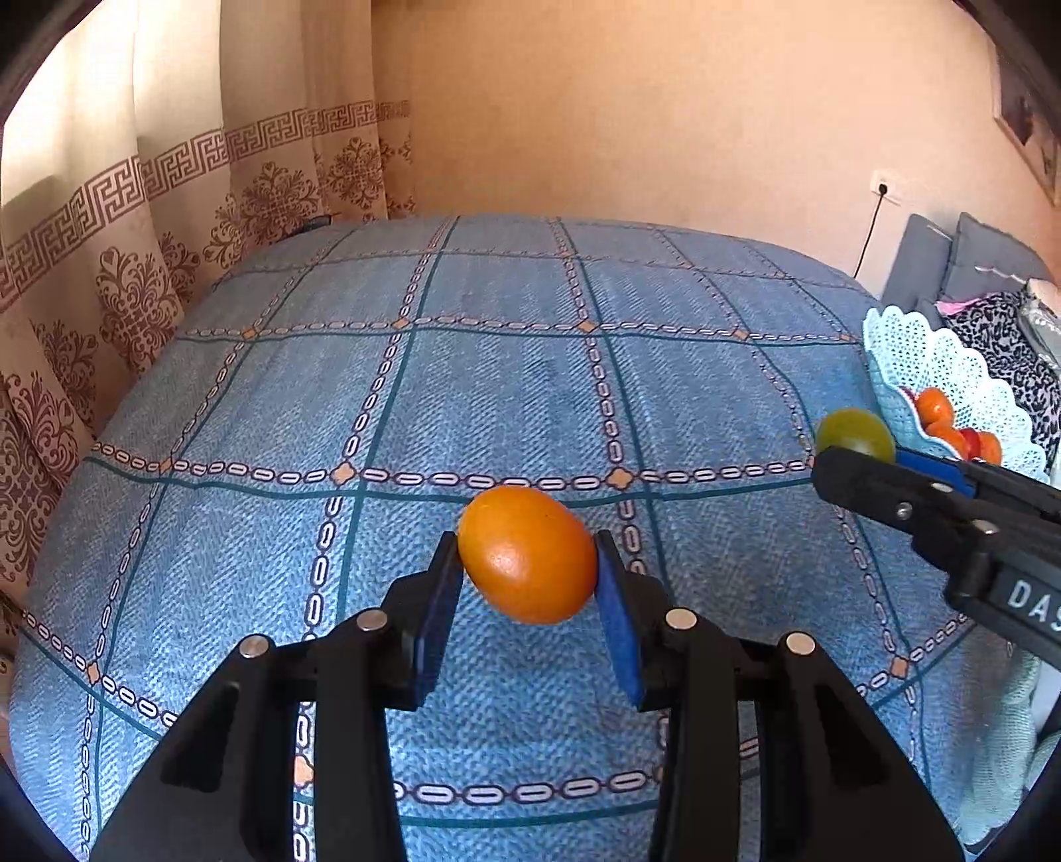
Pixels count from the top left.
<question>Is the orange fruit located at (x=528, y=555) more than 0.98 inches in width?</question>
<answer>yep</answer>
<question>How far do you reckon the green tomato located at (x=856, y=429) is from the blue chequered cloth located at (x=322, y=417)? Roughly is fine.</question>
<answer>10 inches</answer>
